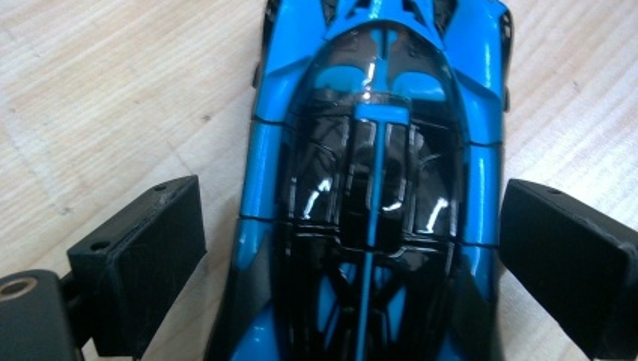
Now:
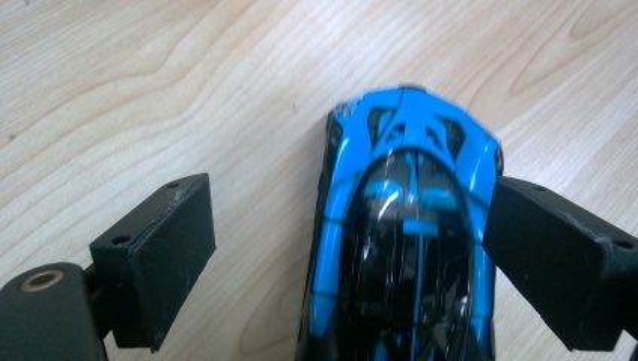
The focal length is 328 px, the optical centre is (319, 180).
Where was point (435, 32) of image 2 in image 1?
out of view
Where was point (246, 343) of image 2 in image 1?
out of view
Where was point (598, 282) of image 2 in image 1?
on the gripper
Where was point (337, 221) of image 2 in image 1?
moved
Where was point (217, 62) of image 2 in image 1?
hidden
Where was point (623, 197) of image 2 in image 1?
out of view
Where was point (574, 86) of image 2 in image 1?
out of view
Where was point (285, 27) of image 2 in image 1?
out of view
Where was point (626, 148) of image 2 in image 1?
out of view
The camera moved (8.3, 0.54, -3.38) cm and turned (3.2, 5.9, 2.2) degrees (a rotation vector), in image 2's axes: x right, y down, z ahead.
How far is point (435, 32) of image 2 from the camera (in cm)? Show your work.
In image 1: out of view, so can't triangulate
Depth by eye ≈ 16.3 cm
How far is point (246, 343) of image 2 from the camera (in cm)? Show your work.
In image 1: out of view, so can't triangulate
Depth by eye ≈ 12.5 cm
